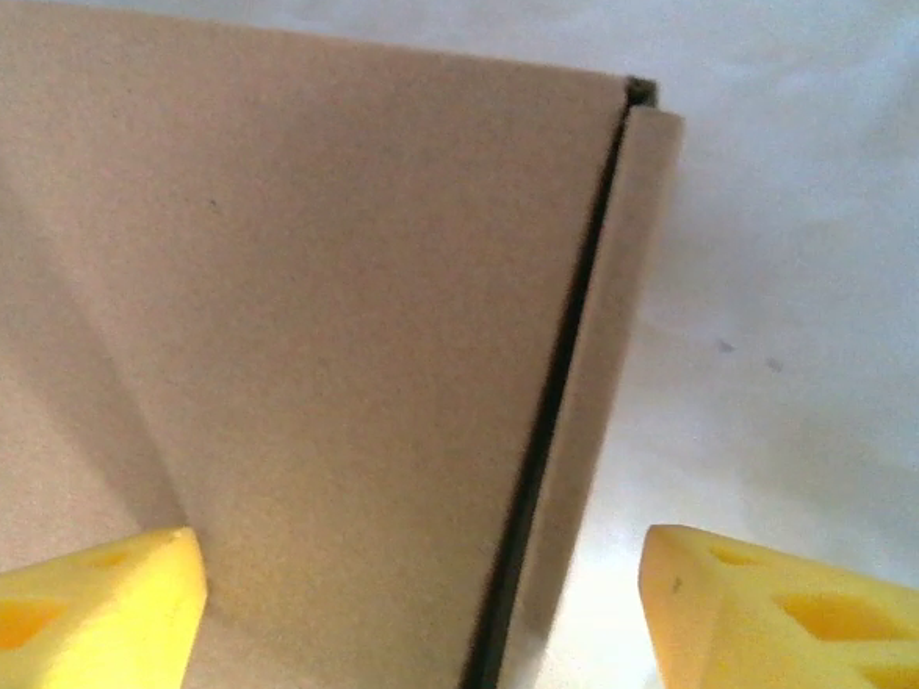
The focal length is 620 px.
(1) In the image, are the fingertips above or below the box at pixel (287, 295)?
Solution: below
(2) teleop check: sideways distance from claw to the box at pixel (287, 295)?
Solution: left: 19 millimetres
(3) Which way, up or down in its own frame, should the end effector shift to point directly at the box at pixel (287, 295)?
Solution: up
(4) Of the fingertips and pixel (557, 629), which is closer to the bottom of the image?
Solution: pixel (557, 629)
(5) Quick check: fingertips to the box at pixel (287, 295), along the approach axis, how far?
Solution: 12 millimetres
